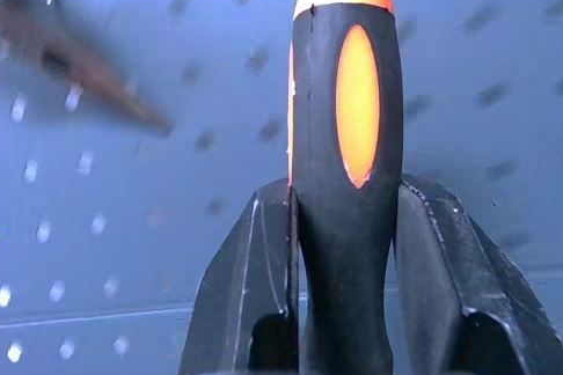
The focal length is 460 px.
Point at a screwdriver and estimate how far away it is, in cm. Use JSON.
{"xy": [345, 95], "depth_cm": 8.5}
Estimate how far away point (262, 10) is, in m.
0.15
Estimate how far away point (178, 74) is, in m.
0.15
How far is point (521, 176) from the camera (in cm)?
14.6
